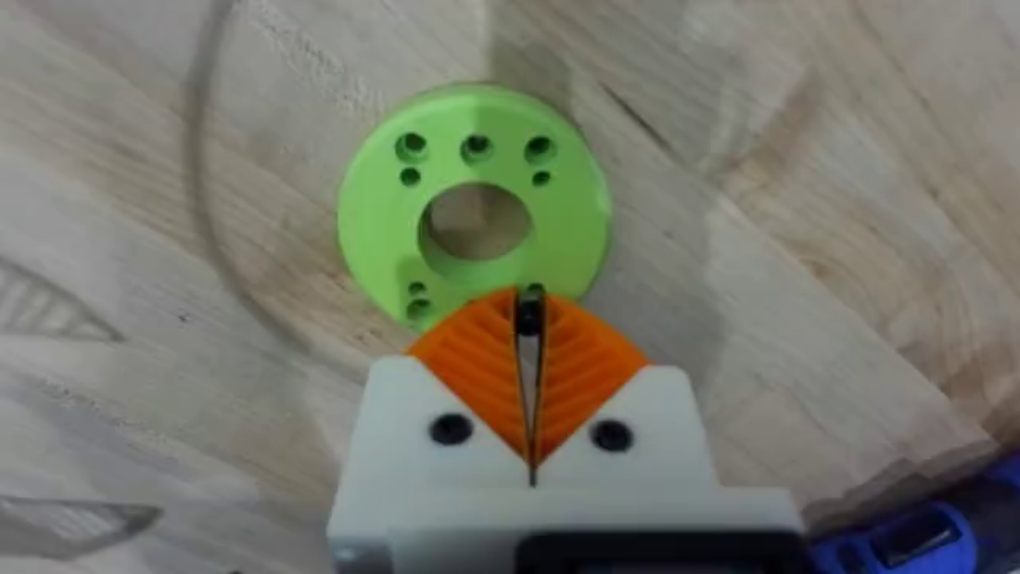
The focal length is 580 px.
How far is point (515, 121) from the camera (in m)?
0.168
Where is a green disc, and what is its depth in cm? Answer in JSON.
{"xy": [472, 134], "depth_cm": 17.1}
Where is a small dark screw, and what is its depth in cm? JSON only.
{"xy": [451, 429], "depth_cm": 14.5}
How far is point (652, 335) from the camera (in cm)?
23.3
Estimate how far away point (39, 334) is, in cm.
22.3
